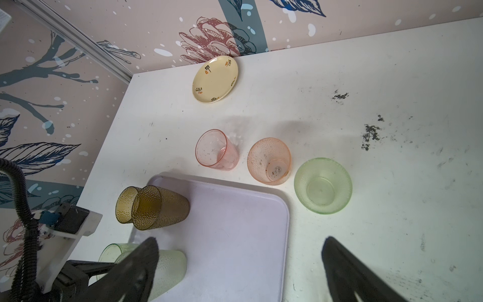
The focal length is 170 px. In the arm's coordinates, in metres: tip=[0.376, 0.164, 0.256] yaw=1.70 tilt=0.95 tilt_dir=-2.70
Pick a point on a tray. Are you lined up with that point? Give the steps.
Tray: at (230, 237)
Going straight down, the gripper lands at: (296, 236)
Gap right in the picture ≈ -0.128 m
Gap up in the picture ≈ -0.005 m
Picture right, in the arm's axes = (cos(yaw), sin(yaw)) = (cos(1.70), sin(1.70)) = (-0.129, 0.992)
Picture up, in the arm's axes = (-sin(yaw), cos(yaw)) = (-0.992, -0.129)
Move = gap right * picture right + gap up * picture up = -0.128 * (-0.129, 0.992) + (-0.005) * (-0.992, -0.129) = (0.021, -0.126) m
New position = tip + move = (0.376, 0.164) + (0.021, -0.126) = (0.397, 0.038) m
Distance to move = sqrt(0.021^2 + (-0.126)^2) = 0.128 m
Lined up (within 0.02 m)? 0.128 >= 0.02, so no
